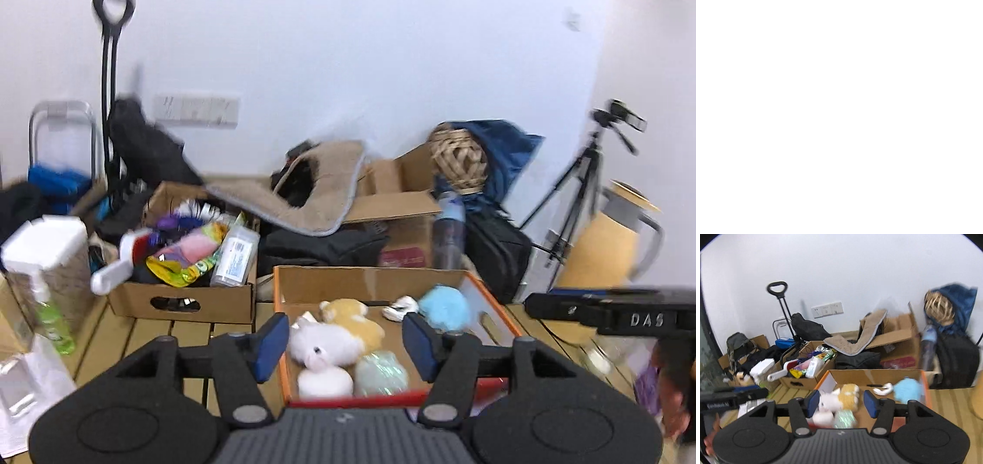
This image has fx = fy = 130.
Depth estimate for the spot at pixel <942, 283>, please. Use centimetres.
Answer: It's about 54.0 centimeters away.
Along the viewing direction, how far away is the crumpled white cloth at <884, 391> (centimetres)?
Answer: It's about 38.9 centimeters away.
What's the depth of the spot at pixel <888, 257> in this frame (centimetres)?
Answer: 59.1 centimeters or so.
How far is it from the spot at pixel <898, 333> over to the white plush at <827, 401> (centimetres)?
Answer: Looks like 36.6 centimeters.
